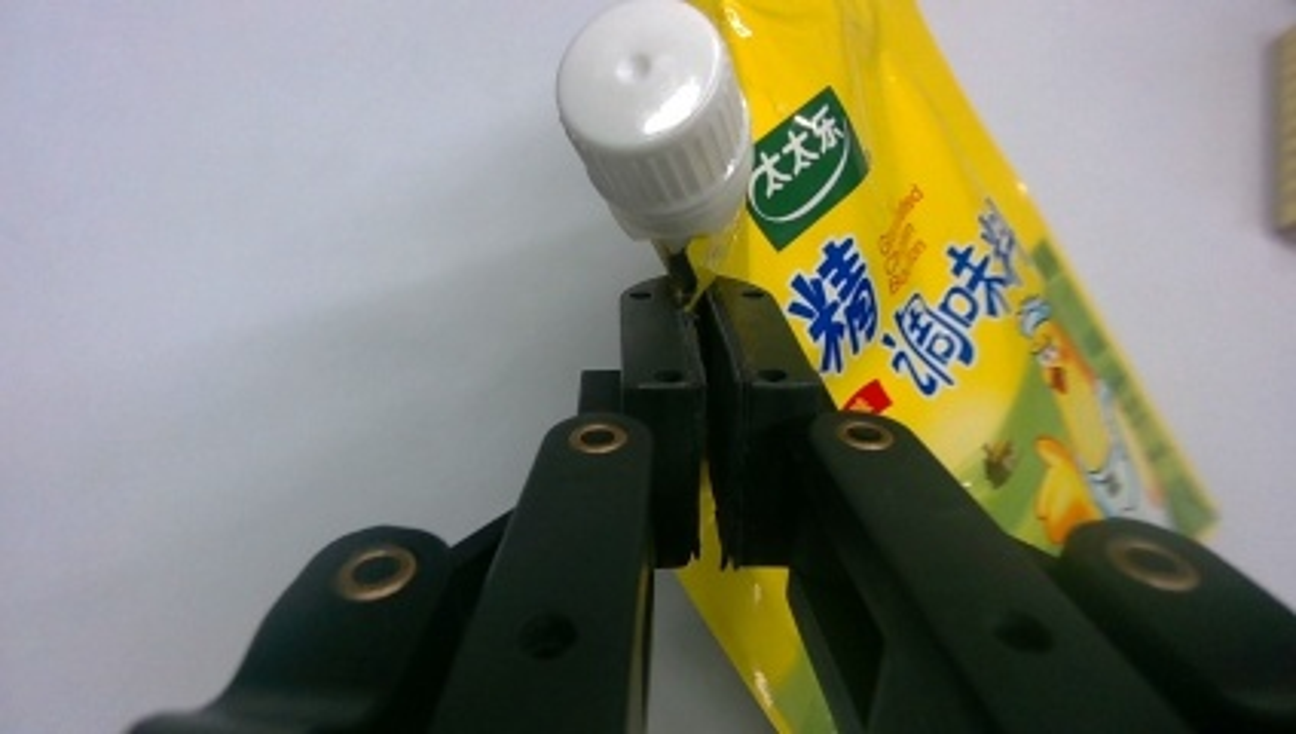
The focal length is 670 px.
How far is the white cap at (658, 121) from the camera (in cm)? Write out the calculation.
Actual size ≈ 2.2 cm
Edges: (582, 160), (735, 83)
Size in the image = √((735 − 582)² + (160 − 83)²) = 171 px
Depth = focal length × actual size / size in the image = 670 × 2.2 / 171 = 8.6 cm
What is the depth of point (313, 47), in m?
0.196
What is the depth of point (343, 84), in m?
0.193
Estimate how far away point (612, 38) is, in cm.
8.4
